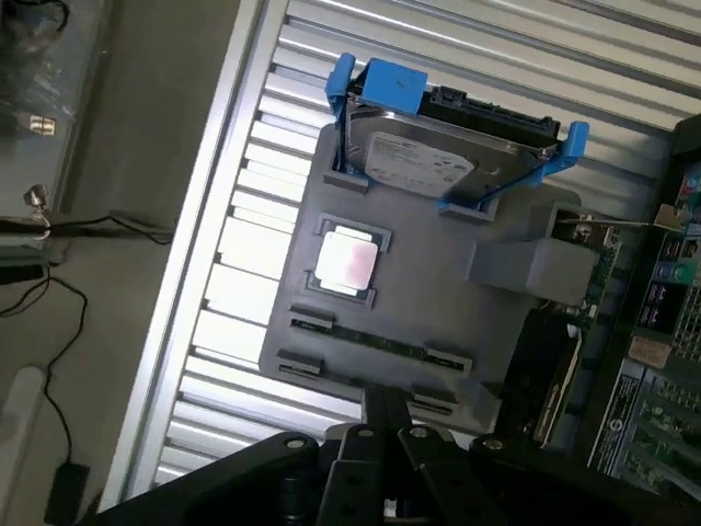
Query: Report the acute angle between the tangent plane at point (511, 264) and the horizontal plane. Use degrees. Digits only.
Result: 85
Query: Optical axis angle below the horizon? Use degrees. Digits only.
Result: 89
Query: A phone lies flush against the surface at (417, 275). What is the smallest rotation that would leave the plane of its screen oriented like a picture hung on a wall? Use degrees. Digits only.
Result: 89
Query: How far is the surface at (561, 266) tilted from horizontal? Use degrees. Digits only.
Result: 4
